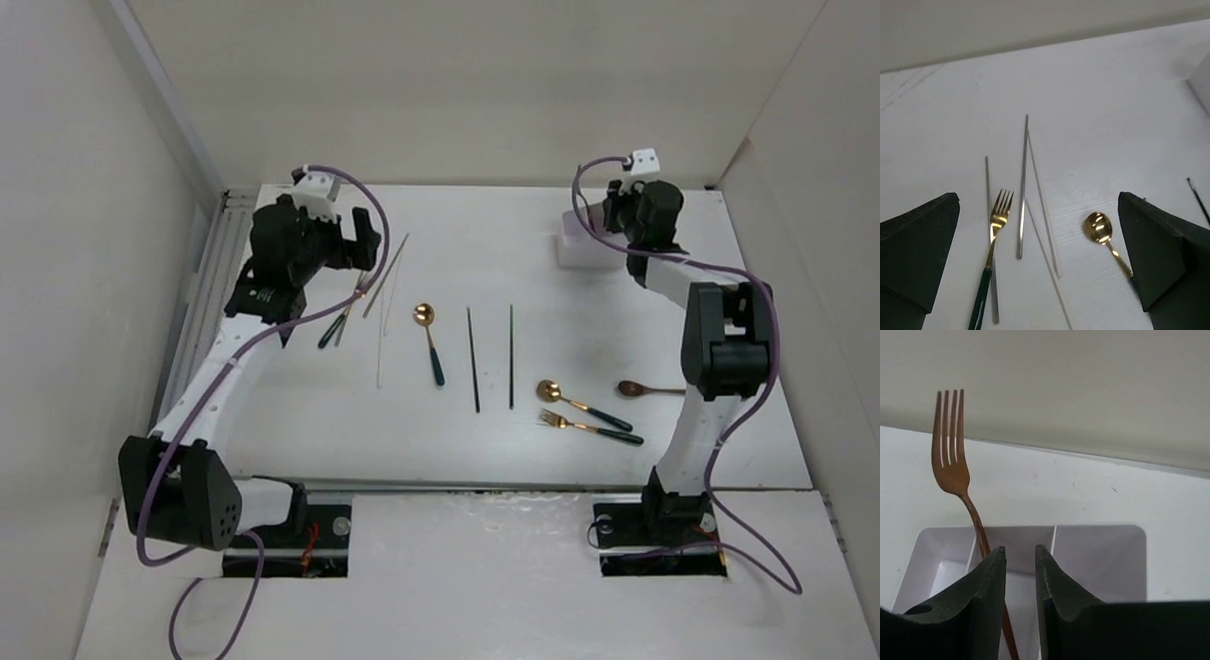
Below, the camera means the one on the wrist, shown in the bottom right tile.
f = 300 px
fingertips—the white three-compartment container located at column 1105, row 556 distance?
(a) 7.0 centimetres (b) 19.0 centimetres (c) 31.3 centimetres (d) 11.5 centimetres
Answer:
a
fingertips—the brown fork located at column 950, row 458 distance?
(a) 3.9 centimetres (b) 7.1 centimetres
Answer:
b
